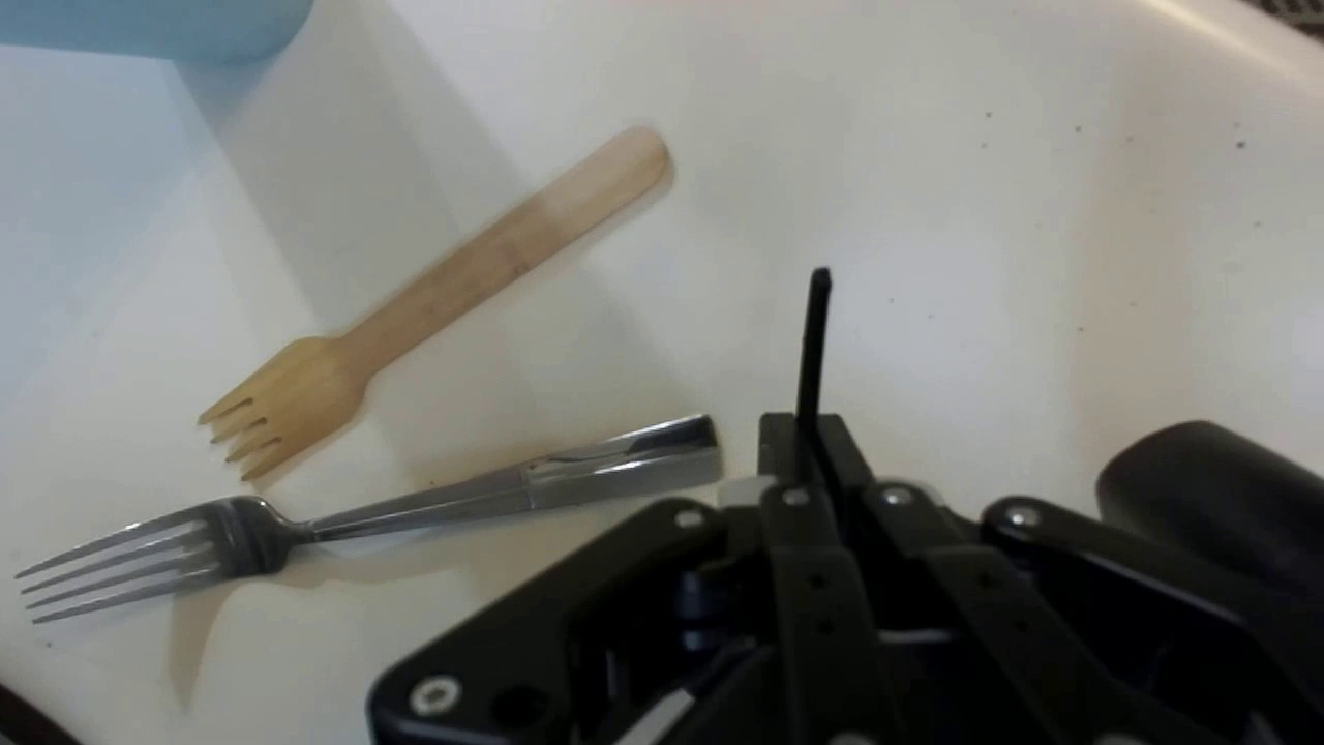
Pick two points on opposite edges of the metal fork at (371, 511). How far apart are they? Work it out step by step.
Real size ≈ 21.6 cm
Opposite edges: (25, 586), (715, 437)
Apparent size = √((715 − 25)² + (586 − 437)²) = 706 px
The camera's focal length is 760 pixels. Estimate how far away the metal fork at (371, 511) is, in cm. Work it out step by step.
Distance = focal length × real size / apparent size = 760 × 21.6 / 706 = 23.3 cm
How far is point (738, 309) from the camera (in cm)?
20.1
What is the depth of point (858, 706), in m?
0.074
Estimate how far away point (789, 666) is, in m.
0.081
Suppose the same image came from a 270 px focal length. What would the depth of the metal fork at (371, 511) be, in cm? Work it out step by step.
Distance = focal length × real size / apparent size = 270 × 21.6 / 706 = 8.3 cm
